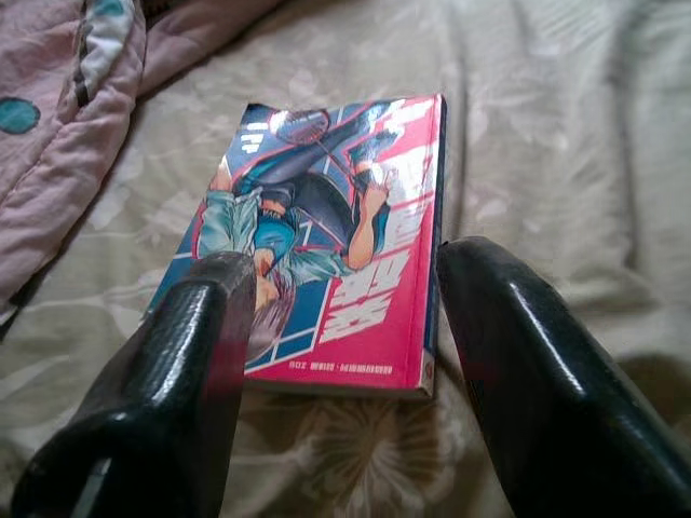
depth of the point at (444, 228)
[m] About 0.229 metres
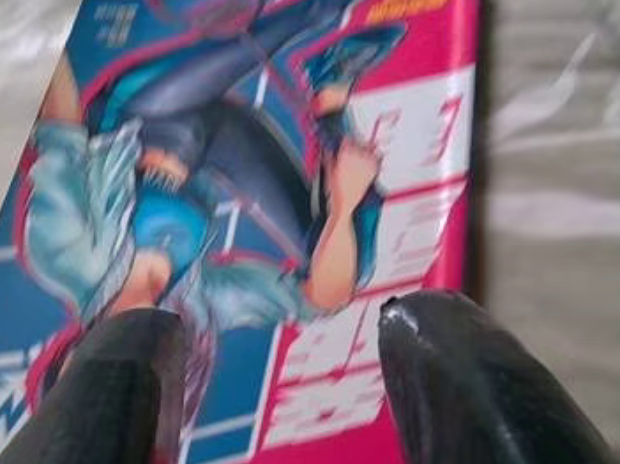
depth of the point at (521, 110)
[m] About 0.234 metres
